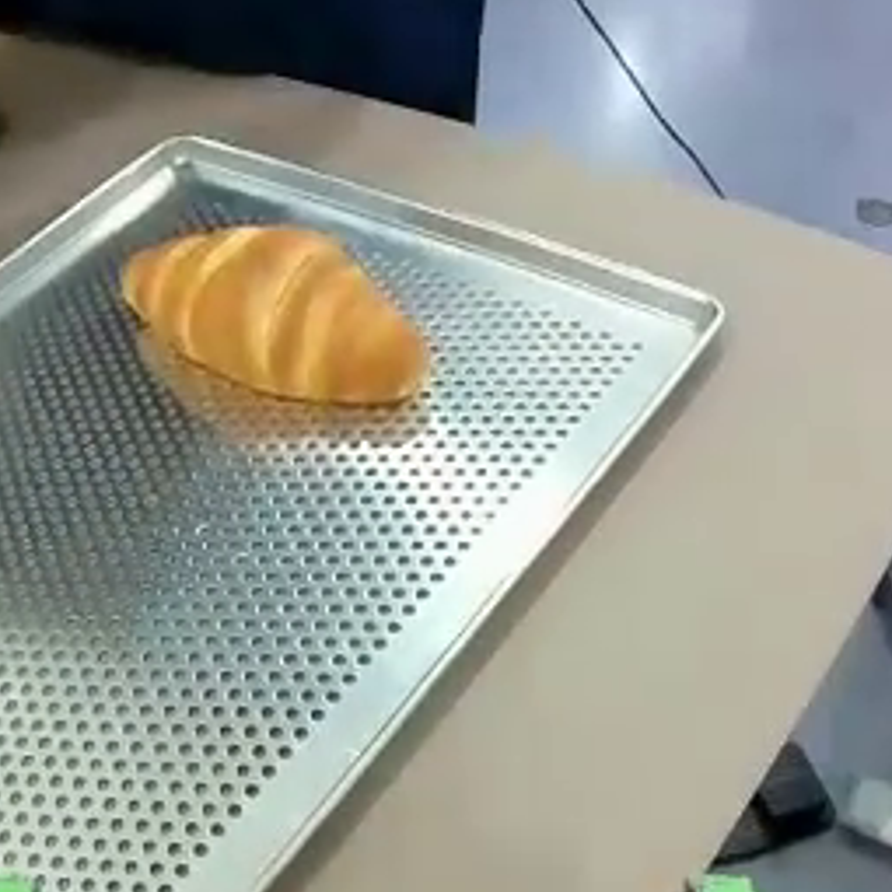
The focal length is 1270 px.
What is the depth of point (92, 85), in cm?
69.6
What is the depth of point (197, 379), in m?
0.506
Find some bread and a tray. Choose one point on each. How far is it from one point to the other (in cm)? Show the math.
Bread: pixel (271, 309), depth ≈ 46.7 cm
Tray: pixel (68, 610), depth ≈ 43.6 cm
Gap in the image plane ≈ 13.1 cm
Depth gap = 46.7 − 43.6 = 3.1 cm
Distance = √(gap in the image plane² + depth gap²) = √(13.1² + 3.1²) = 13.5 cm
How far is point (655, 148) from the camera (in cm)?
212.8
